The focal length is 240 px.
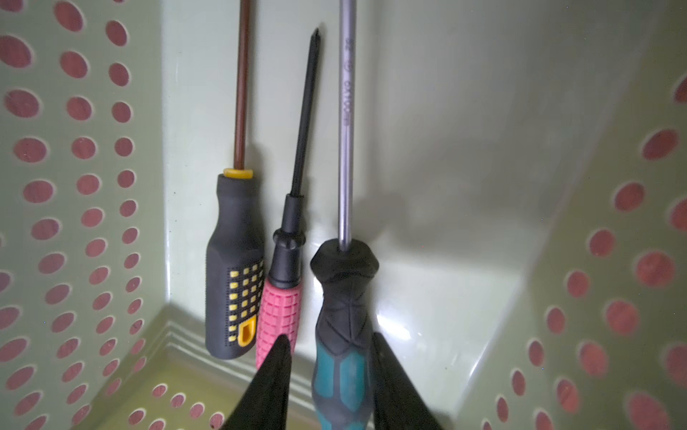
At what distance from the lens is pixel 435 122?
0.319 ft

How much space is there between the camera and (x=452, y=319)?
0.119 m

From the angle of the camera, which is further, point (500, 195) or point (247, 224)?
point (247, 224)

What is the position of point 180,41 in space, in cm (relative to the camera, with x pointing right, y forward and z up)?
(-7.0, 11.2, 7.3)

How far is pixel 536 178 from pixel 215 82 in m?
0.144

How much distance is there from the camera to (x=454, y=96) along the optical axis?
93mm

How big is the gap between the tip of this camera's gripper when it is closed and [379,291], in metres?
0.040

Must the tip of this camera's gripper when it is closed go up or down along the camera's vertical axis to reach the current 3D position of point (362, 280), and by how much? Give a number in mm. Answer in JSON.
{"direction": "up", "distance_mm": 24}

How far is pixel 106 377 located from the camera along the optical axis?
5.40 inches

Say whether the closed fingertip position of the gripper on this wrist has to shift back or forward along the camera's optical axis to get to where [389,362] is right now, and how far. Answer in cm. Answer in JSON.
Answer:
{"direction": "back", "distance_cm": 1.9}

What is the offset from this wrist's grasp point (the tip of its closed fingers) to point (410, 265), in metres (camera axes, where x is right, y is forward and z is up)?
(0.038, 0.022, 0.026)

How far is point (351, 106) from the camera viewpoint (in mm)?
87

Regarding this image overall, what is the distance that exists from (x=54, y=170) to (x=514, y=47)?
0.176 metres

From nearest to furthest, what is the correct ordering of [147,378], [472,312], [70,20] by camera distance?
[70,20], [472,312], [147,378]

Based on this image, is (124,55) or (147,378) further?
(147,378)

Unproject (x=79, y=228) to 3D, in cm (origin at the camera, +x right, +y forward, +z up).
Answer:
(-11.1, 10.5, -0.7)

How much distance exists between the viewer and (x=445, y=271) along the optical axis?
113mm

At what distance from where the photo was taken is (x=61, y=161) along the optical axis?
0.305ft

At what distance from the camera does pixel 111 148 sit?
0.108 m

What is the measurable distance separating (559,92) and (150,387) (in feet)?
0.863

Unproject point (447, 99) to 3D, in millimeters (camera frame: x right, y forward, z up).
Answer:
(45, 94, 41)

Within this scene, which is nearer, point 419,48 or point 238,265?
point 419,48

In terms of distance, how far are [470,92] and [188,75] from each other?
12.5cm

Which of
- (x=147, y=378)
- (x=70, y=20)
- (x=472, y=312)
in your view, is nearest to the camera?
(x=70, y=20)

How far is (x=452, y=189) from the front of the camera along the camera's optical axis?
0.338 ft

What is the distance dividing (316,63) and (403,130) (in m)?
0.044

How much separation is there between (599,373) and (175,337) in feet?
0.721
